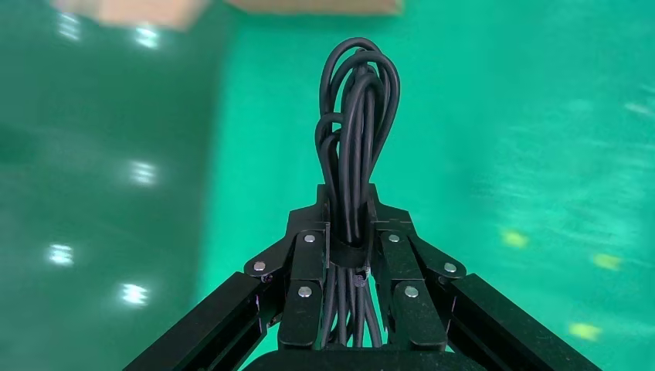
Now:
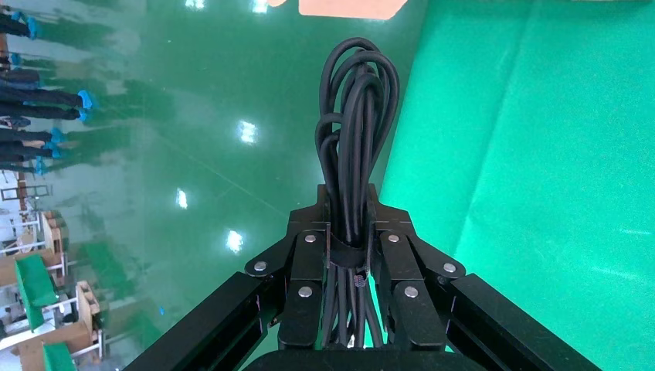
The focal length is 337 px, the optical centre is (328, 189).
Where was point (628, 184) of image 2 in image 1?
hidden
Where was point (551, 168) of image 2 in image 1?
[304, 156]
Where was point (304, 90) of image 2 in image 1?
[70, 95]
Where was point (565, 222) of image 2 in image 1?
hidden
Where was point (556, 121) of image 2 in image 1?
[300, 108]
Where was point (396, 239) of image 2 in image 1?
on the gripper
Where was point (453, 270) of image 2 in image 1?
on the gripper
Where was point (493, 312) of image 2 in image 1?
on the gripper
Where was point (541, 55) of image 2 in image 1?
[279, 44]
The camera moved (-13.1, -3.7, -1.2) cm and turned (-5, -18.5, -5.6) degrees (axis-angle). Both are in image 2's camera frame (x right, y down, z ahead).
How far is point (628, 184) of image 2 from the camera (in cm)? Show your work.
Match in image 1: hidden, so can't triangulate
Depth ≈ 28.9 cm
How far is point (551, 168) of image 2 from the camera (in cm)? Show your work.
Match in image 1: (304, 156)
Lens distortion: small
Corrected for the turn = (304, 156) rotated by (5, 18.5, 5.6) degrees = (420, 127)
Disparity in x = 420 − 551 = -131 px
Pixels from centre = 420 − 328 = 92 px
Depth = (focal length × move right − pixels from centre × move ahead) ÷ disparity = (337 × (-13.1) − 92 × (-1.2)) ÷ (-131) = (-4414.7 − (-110.4)) ÷ (-131) = -4304.3 ÷ (-131) = 32.9 cm
